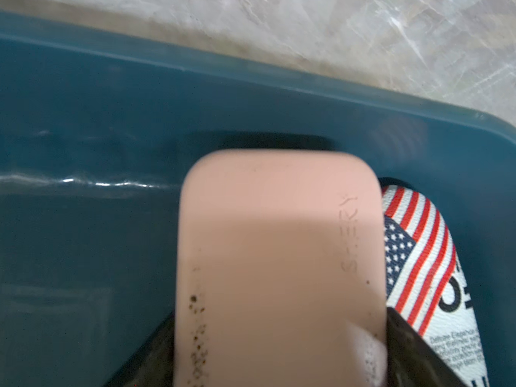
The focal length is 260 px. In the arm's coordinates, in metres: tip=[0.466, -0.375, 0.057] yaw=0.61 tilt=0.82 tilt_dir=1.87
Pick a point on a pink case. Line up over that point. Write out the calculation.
Pink case: at (275, 249)
Spot straight below the gripper: (283, 322)
Gap right in the image ≈ -0.010 m
Gap up in the image ≈ 0.024 m
Image right, in the arm's axes = (cos(yaw), sin(yaw)) = (cos(0.61), sin(0.61)) = (0.820, 0.573)
Image up, in the arm's axes = (-sin(yaw), cos(yaw)) = (-0.573, 0.820)
Move = gap right · image right + gap up · image up = -0.010 · (0.820, 0.573) + 0.024 · (-0.573, 0.820) = (-0.022, 0.014) m
New position = tip + move = (0.466, -0.375) + (-0.022, 0.014) = (0.444, -0.361) m
Length of the move = √((-0.022)² + 0.014²) = 0.026 m
Lined up to begin with (within 0.02 m)? 0.026 ≥ 0.02, so no
